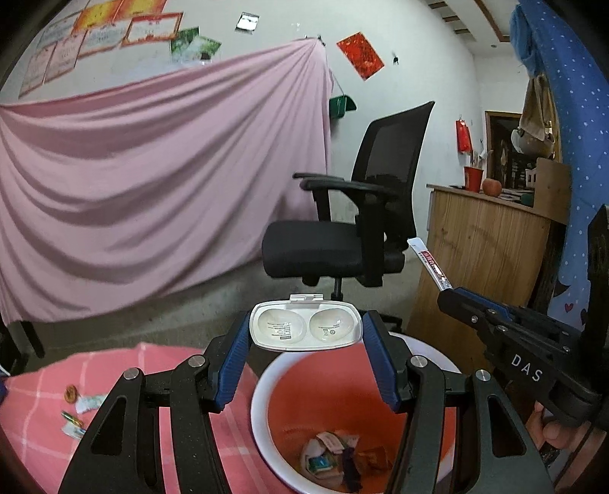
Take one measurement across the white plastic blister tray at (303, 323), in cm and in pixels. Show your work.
Real span: about 2.8 cm
Opposite edges: (306, 294), (306, 350)
Span in pixels = 350 - 294 = 56 px
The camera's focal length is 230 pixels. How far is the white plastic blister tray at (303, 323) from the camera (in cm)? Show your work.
Distance from the camera = focal length * real span / span in pixels = 230 * 2.8 / 56 = 11.5 cm
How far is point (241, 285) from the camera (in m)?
1.147
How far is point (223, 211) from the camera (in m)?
0.926
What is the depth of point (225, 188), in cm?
91.5
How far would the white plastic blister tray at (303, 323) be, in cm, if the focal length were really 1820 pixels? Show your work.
Distance from the camera = focal length * real span / span in pixels = 1820 * 2.8 / 56 = 91.0 cm
